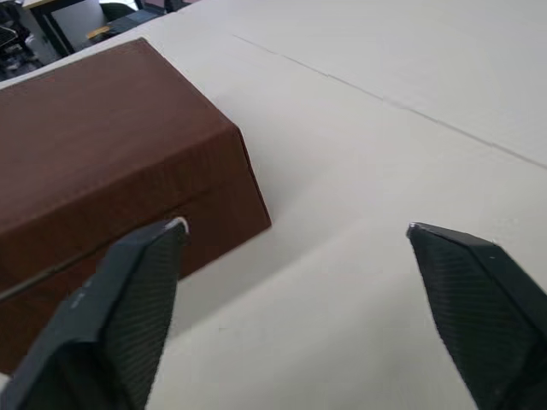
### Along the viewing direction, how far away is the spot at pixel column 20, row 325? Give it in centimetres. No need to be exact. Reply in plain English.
I'd say 17 cm.

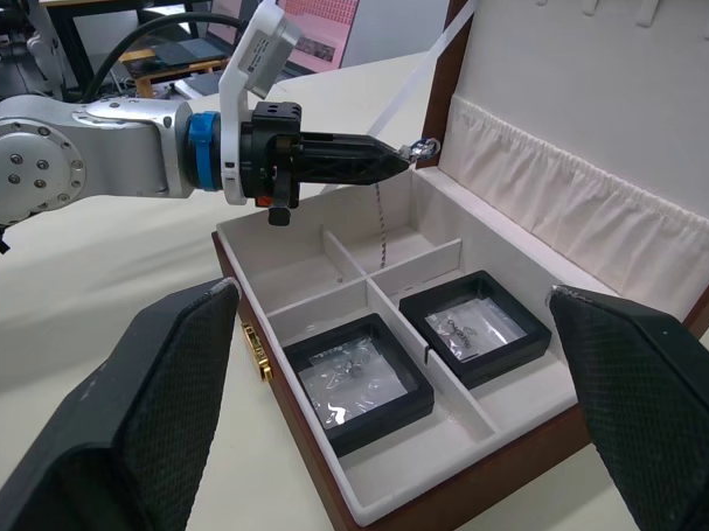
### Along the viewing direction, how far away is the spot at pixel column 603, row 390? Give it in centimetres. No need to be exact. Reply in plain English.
I'd say 8 cm.

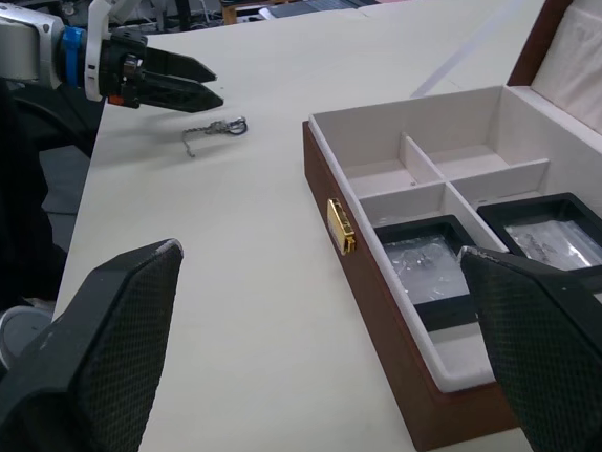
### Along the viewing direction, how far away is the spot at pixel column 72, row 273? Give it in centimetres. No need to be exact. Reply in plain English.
I'd say 28 cm.

